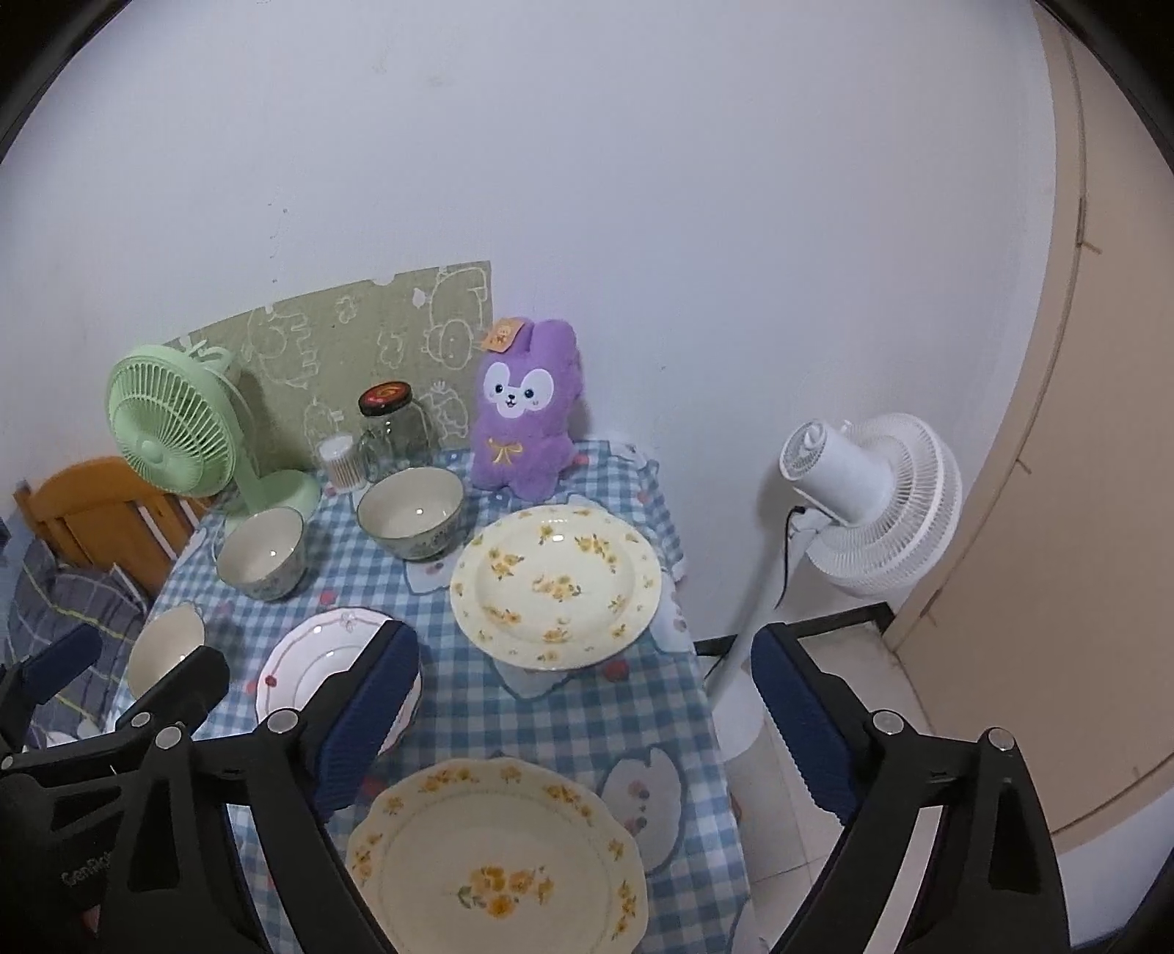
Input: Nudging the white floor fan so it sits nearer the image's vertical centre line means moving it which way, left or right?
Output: left
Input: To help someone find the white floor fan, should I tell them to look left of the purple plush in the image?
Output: no
